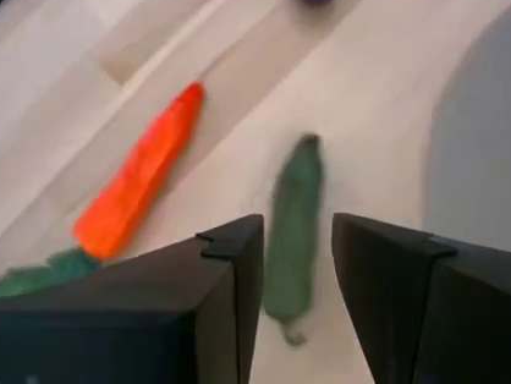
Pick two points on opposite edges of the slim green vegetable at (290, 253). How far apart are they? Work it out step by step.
Real size ≈ 13.9 cm
Edges: (283, 334), (302, 135)
Size in the image = √((302 − 283)² + (334 − 135)²) = 200 px
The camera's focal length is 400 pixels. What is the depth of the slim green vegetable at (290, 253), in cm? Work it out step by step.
Distance = focal length × real size / size in the image = 400 × 13.9 / 200 = 27.8 cm
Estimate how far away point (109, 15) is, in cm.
32.2
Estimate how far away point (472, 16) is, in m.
0.29
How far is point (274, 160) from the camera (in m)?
0.29
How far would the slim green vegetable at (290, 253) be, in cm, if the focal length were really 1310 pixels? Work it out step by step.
Distance = focal length × real size / size in the image = 1310 × 13.9 / 200 = 91.0 cm
